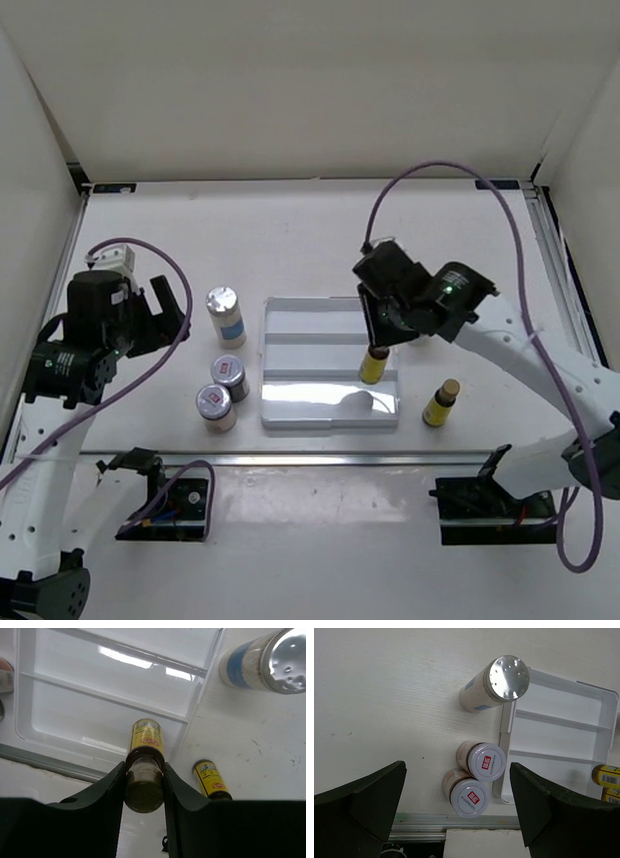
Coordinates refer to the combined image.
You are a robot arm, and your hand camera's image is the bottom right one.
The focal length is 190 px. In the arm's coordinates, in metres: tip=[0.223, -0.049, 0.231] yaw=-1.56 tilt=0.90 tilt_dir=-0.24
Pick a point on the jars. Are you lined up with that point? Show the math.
Jars: pixel (469, 796)
Where the gripper would land, going straight down: (426, 750)
Gap right in the image ≈ 0.055 m
Gap up in the image ≈ -0.068 m
Image right, in the arm's axes = (cos(yaw), sin(yaw)) = (cos(-1.56), sin(-1.56)) = (0.011, -1.000)
Image up, in the arm's axes = (-sin(yaw), cos(yaw)) = (1.000, 0.011)
Move = gap right × image right + gap up × image up = 0.055 × (0.011, -1.000) + (-0.068) × (1.000, 0.011) = (-0.067, -0.056) m
New position = tip + move = (0.223, -0.049) + (-0.067, -0.056) = (0.156, -0.105) m
Length of the move = √((-0.067)² + (-0.056)²) = 0.087 m
Lined up (within 0.02 m)? 0.087 ≥ 0.02, so no
